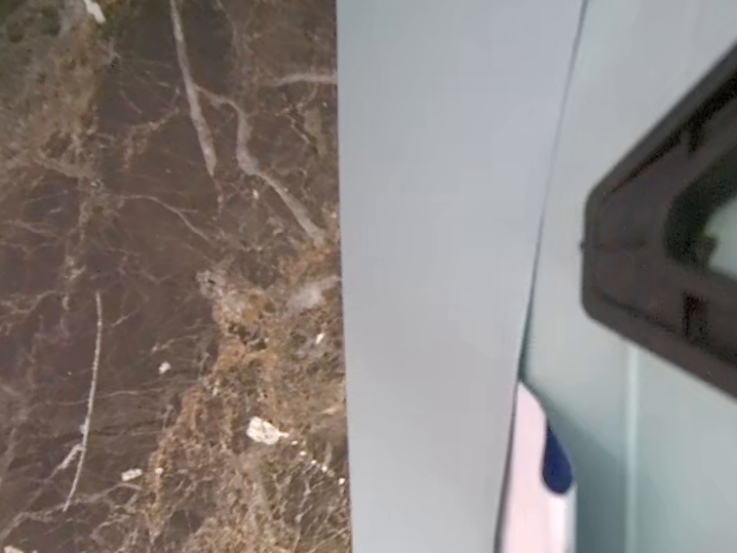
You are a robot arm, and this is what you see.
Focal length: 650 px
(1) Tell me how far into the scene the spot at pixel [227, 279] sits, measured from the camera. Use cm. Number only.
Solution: 20.4
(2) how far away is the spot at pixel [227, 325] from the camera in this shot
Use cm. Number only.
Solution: 20.5
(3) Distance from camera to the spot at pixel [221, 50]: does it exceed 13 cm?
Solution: yes
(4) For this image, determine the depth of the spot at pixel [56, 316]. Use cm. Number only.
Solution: 22.5
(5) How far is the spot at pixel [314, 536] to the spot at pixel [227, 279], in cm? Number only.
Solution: 7.4
